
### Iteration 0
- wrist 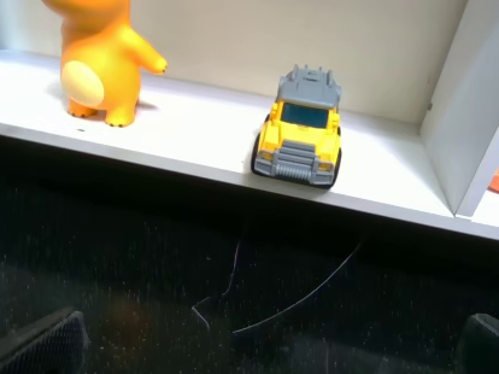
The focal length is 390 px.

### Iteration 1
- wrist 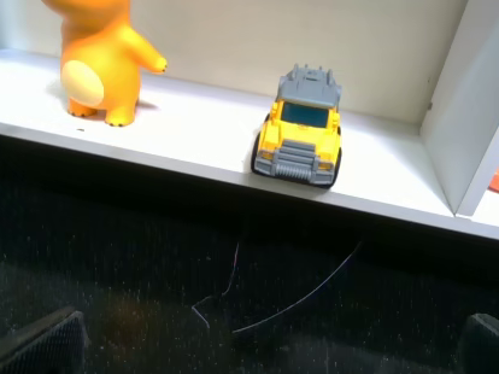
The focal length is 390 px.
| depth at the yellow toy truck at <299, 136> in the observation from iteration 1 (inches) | 10 |
